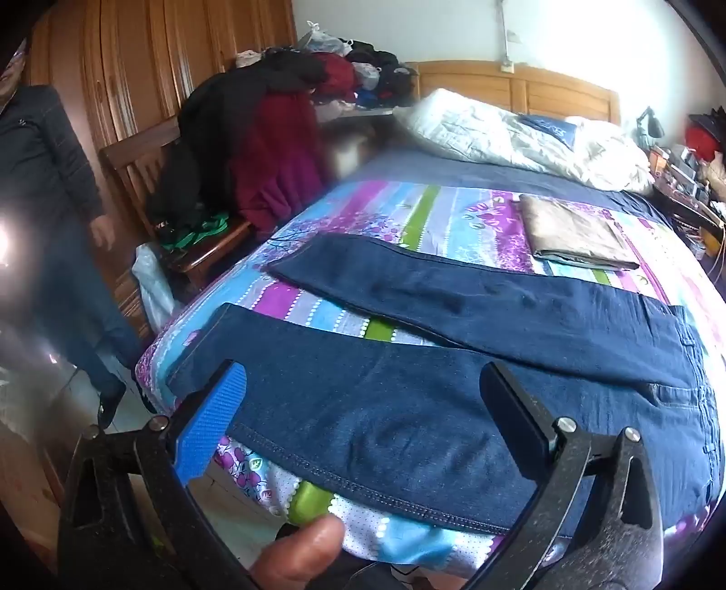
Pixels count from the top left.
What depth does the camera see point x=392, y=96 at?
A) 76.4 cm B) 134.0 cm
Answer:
B)
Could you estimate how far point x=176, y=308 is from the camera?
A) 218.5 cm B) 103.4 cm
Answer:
B)
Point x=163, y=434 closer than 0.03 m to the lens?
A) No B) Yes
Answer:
A)
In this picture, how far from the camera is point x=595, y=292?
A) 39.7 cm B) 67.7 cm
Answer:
A)
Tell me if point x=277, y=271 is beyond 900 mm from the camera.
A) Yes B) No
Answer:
B)
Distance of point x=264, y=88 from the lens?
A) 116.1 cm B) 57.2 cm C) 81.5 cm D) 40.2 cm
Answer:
C)
